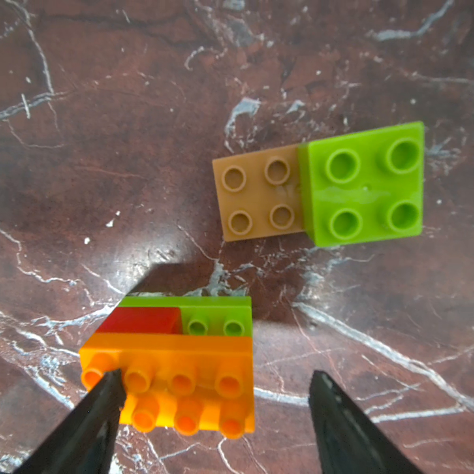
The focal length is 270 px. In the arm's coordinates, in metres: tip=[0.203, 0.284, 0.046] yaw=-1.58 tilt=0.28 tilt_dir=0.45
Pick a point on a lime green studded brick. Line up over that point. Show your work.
Lime green studded brick: pixel (214, 324)
Going straight down, the gripper lands at: (215, 384)
Error right in the picture ≈ -0.004 m
Error up in the picture ≈ 0.007 m
Picture right, in the arm's axes = (cos(yaw), sin(yaw)) = (cos(-1.58), sin(-1.58)) = (-0.009, -1.000)
Picture up, in the arm's axes = (-sin(yaw), cos(yaw)) = (1.000, -0.009)
Move = error right × picture right + error up × picture up = -0.004 × (-0.009, -1.000) + 0.007 × (1.000, -0.009) = (0.007, 0.004) m
Target = tip + move = (0.203, 0.284) + (0.007, 0.004) = (0.210, 0.288) m
Length of the move = √(0.007² + 0.004²) = 0.008 m
Lined up already (within 0.02 m)? 0.008 < 0.02, so yes
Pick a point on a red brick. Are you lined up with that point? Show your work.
Red brick: pixel (145, 320)
Going straight down, the gripper lands at: (215, 384)
Error right in the picture ≈ -0.032 m
Error up in the picture ≈ 0.012 m
Picture right, in the arm's axes = (cos(yaw), sin(yaw)) = (cos(-1.58), sin(-1.58)) = (-0.009, -1.000)
Picture up, in the arm's axes = (-sin(yaw), cos(yaw)) = (1.000, -0.009)
Move = error right × picture right + error up × picture up = -0.032 × (-0.009, -1.000) + 0.012 × (1.000, -0.009) = (0.012, 0.032) m
Target = tip + move = (0.203, 0.284) + (0.012, 0.032) = (0.215, 0.316) m
Length of the move = √(0.012² + 0.032²) = 0.034 m
Lined up (within 0.02 m)? 0.034 ≥ 0.02, so no
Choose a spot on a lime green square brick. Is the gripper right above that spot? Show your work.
Lime green square brick: pixel (367, 184)
Going straight down, the gripper lands at: (215, 384)
Error right in the picture ≈ 0.045 m
Error up in the picture ≈ 0.065 m
Picture right, in the arm's axes = (cos(yaw), sin(yaw)) = (cos(-1.58), sin(-1.58)) = (-0.009, -1.000)
Picture up, in the arm's axes = (-sin(yaw), cos(yaw)) = (1.000, -0.009)
Move = error right × picture right + error up × picture up = 0.045 × (-0.009, -1.000) + 0.065 × (1.000, -0.009) = (0.065, -0.046) m
Target = tip + move = (0.203, 0.284) + (0.065, -0.046) = (0.268, 0.238) m
Length of the move = √(0.065² + (-0.046)²) = 0.080 m
Lined up (within 0.02 m)? 0.080 ≥ 0.02, so no
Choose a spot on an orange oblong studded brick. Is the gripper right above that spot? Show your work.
Orange oblong studded brick: pixel (170, 369)
Going straight down, the gripper lands at: (215, 384)
Error right in the picture ≈ -0.016 m
Error up in the picture ≈ 0.005 m
Picture right, in the arm's axes = (cos(yaw), sin(yaw)) = (cos(-1.58), sin(-1.58)) = (-0.009, -1.000)
Picture up, in the arm's axes = (-sin(yaw), cos(yaw)) = (1.000, -0.009)
Move = error right × picture right + error up × picture up = -0.016 × (-0.009, -1.000) + 0.005 × (1.000, -0.009) = (0.005, 0.016) m
Target = tip + move = (0.203, 0.284) + (0.005, 0.016) = (0.208, 0.300) m
Length of the move = √(0.005² + 0.016²) = 0.017 m
Lined up (within 0.02 m)? 0.017 < 0.02, so yes
